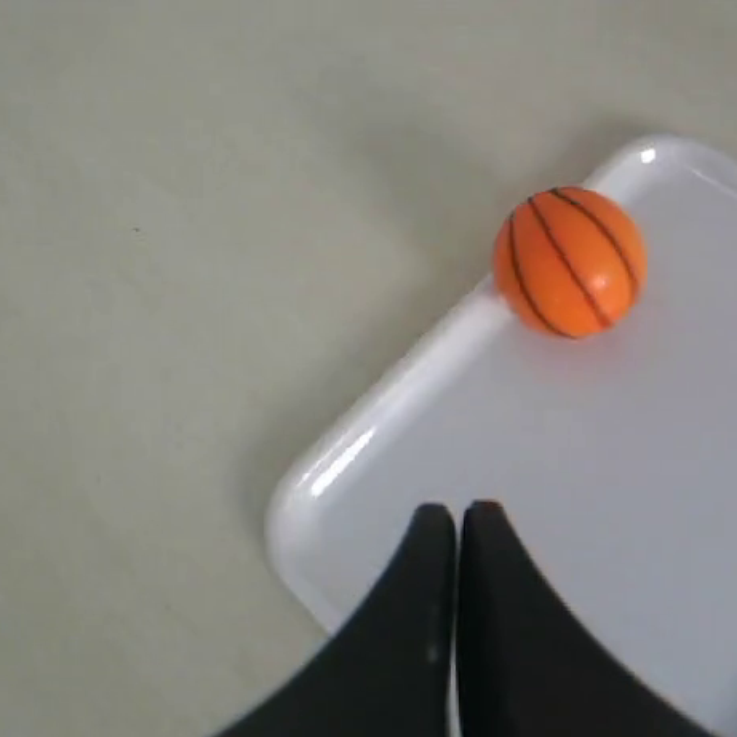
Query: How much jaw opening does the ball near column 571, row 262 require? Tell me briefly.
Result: It's about 0.058 m across.
